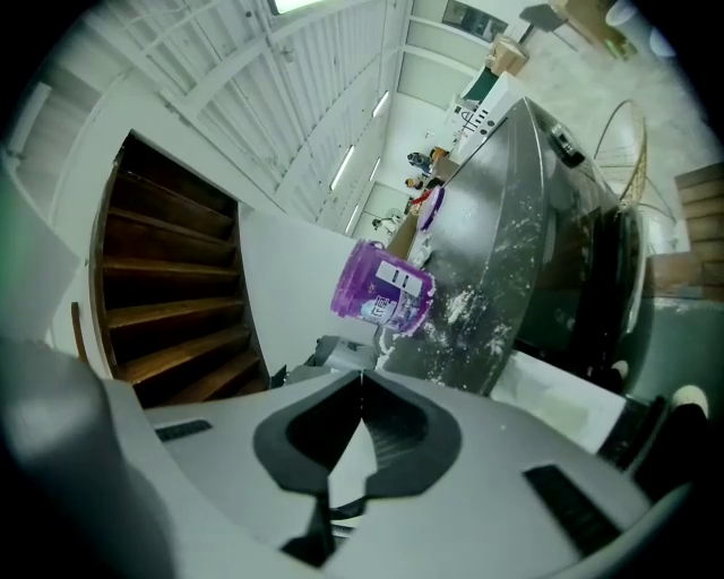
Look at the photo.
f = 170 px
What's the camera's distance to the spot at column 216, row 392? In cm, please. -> 84.3 centimeters.
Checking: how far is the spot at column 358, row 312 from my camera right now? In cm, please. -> 30.2 centimeters.
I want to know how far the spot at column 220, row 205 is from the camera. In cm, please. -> 130.2 centimeters.
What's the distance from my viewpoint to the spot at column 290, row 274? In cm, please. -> 150.2 centimeters.
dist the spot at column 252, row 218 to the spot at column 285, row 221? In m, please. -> 0.377 meters.
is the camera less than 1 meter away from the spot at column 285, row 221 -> No.
